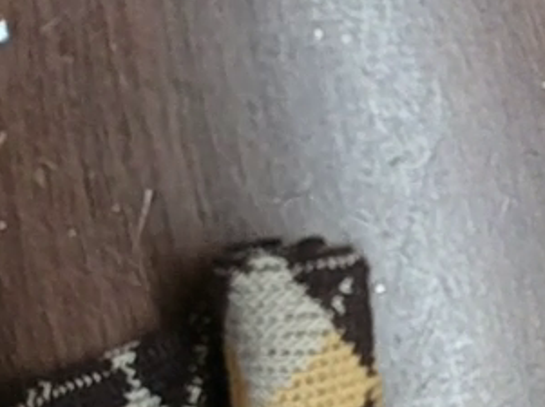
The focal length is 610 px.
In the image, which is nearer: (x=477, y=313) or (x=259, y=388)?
(x=259, y=388)

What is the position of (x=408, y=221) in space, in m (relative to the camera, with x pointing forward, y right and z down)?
(0.097, 0.022, 0.003)

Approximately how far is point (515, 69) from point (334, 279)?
5.7cm

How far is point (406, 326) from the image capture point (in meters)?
0.096

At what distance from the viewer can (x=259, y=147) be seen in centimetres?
9.4

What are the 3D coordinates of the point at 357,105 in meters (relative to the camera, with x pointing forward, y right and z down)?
(0.097, 0.014, -0.016)

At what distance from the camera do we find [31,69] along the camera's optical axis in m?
0.089

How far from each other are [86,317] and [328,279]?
39 millimetres

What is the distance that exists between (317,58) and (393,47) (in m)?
0.013

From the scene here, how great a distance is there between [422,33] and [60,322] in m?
0.075

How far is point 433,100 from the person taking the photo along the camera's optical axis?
99 millimetres

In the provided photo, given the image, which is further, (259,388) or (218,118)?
(218,118)

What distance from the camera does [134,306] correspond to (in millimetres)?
90

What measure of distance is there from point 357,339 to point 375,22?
5.4cm

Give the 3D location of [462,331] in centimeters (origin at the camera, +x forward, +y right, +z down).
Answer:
(9.8, 3.2, 2.1)

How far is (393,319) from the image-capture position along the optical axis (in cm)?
9.6

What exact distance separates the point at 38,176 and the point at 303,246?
0.138 feet

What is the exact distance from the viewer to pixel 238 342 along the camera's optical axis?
7.3cm

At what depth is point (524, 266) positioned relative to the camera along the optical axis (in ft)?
0.329

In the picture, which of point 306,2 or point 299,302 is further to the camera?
point 306,2

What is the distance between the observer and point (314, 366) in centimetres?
7.1
